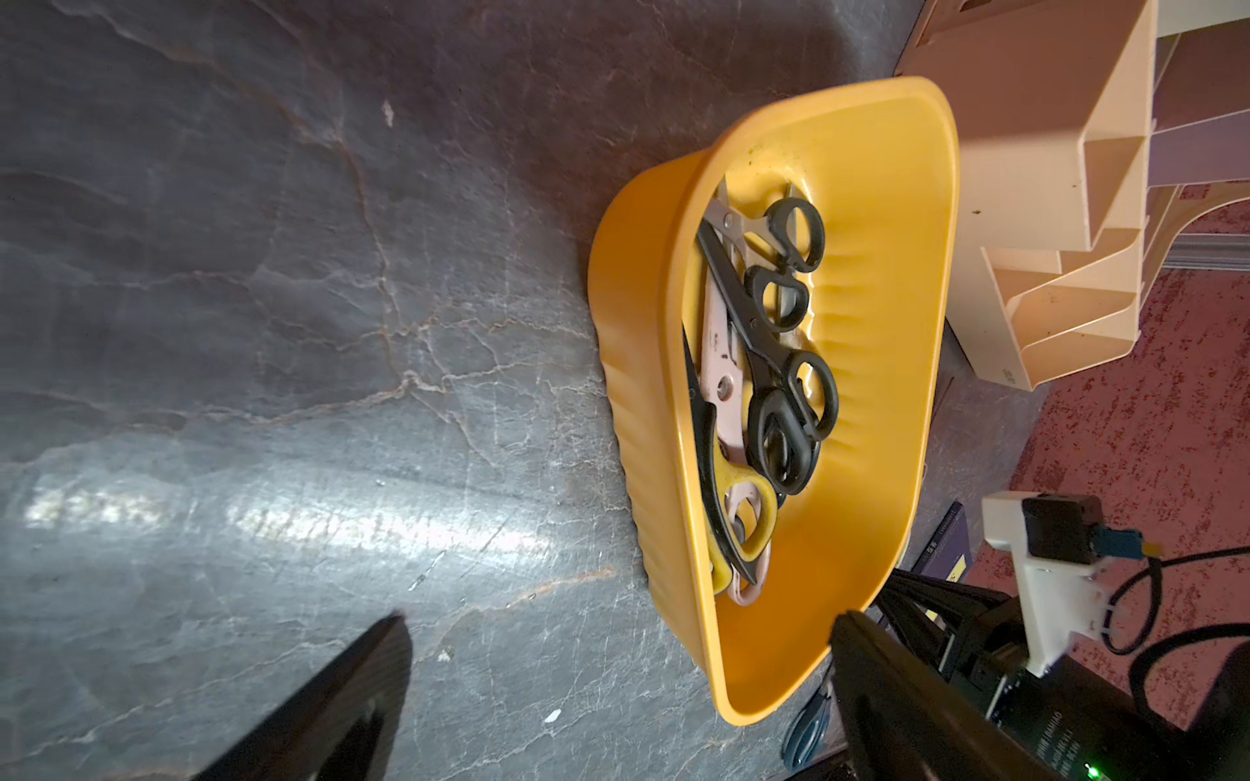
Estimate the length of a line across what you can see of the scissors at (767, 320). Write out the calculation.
Physical size ~ 13.7 cm
Endpoints: (759, 221), (782, 494)
Size in pixels = sqrt((782 - 759)**2 + (494 - 221)**2) = 274 px
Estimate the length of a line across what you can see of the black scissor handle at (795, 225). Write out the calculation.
Physical size ~ 3.9 cm
Endpoints: (786, 197), (811, 271)
Size in pixels = sqrt((811 - 786)**2 + (271 - 197)**2) = 78 px
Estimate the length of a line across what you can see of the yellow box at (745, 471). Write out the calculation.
Physical size ~ 20.6 cm
Endpoints: (717, 709), (789, 99)
Size in pixels = sqrt((789 - 717)**2 + (709 - 99)**2) = 614 px
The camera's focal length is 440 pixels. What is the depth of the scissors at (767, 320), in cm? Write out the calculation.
Distance = focal length * physical size / size in pixels = 440 * 13.7 / 274 = 22.0 cm
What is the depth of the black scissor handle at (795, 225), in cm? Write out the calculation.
Distance = focal length * physical size / size in pixels = 440 * 3.9 / 78 = 22.0 cm
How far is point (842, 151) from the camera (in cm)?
19.3
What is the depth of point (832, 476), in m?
0.283
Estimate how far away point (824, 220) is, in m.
0.227
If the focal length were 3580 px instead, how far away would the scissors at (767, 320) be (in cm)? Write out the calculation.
Distance = focal length * physical size / size in pixels = 3580 * 13.7 / 274 = 179.0 cm
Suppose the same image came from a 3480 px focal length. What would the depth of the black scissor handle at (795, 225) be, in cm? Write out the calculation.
Distance = focal length * physical size / size in pixels = 3480 * 3.9 / 78 = 174.0 cm
